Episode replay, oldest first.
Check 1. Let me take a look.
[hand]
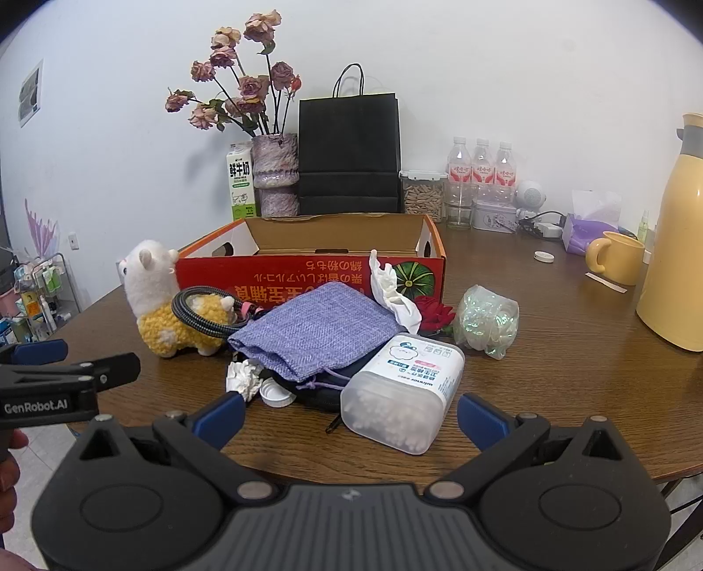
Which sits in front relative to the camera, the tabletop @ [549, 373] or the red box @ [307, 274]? the tabletop
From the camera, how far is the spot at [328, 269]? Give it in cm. 34.3 centimeters
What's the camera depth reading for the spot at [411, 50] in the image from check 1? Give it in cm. 64.6 centimeters
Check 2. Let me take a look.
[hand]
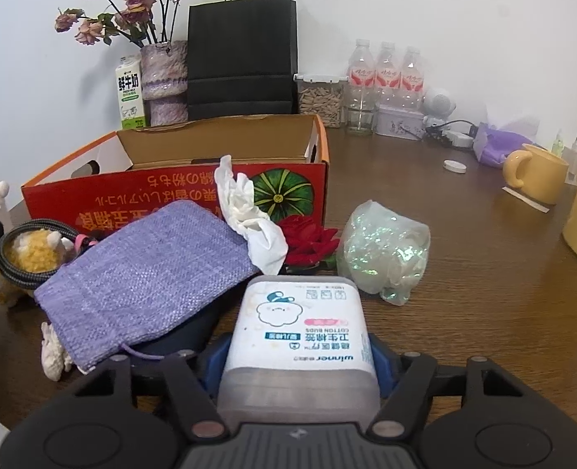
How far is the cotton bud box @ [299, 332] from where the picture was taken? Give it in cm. 10.9 centimeters
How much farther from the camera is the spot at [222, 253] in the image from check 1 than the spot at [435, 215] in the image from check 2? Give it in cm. 16.1 centimeters
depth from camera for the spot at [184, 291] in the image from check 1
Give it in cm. 28.7 centimeters
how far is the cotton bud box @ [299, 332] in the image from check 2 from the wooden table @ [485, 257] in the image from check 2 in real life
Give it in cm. 22.7 centimeters
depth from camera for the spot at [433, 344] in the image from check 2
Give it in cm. 16.7 centimeters
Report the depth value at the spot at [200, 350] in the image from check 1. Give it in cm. 30.1 centimeters
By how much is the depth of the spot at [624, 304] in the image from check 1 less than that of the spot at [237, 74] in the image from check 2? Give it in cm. 25.2 centimeters
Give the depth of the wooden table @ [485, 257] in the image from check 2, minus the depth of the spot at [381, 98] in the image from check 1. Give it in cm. -39.9 centimeters
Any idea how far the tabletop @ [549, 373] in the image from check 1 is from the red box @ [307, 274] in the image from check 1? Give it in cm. 26.7 centimeters
